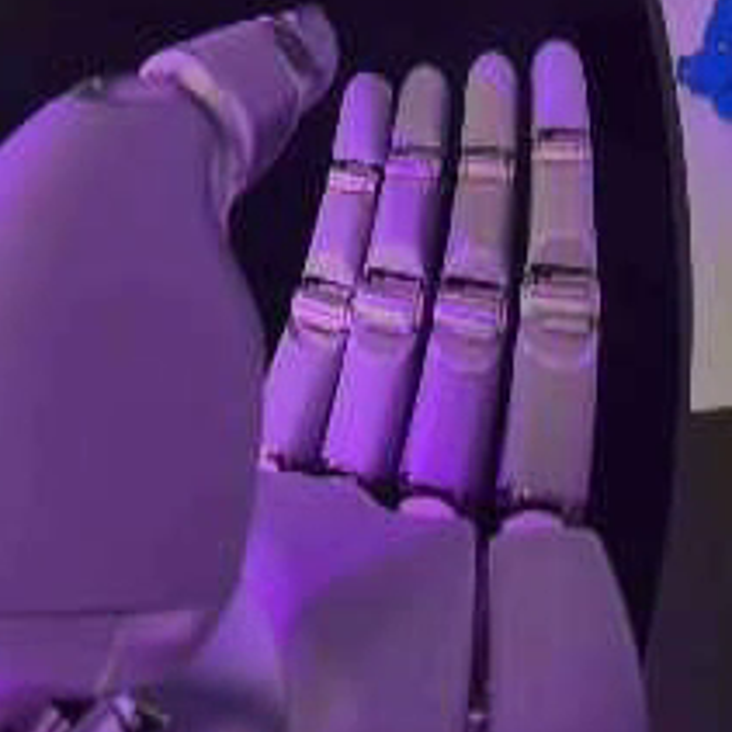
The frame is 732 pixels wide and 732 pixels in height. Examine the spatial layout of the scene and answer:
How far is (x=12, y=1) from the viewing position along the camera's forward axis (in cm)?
76.9

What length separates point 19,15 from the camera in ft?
2.504

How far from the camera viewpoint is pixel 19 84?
29.54 inches

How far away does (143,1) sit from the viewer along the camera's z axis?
0.744 meters

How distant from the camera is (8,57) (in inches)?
29.83

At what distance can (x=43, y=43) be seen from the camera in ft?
2.476

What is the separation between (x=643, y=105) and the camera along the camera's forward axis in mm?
594
